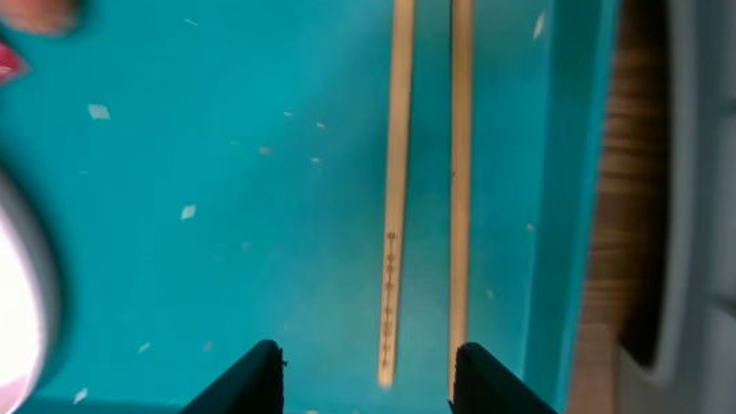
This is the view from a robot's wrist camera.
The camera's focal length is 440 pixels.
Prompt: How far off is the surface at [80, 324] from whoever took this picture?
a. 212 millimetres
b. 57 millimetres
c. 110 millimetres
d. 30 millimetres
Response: a

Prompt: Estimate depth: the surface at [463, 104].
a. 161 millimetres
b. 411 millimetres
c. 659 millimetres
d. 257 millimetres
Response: a

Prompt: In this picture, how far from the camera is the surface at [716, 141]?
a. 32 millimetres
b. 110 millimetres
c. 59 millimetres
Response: b

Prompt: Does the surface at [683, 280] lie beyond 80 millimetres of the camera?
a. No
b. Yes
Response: b

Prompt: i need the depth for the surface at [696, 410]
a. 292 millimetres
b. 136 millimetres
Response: b

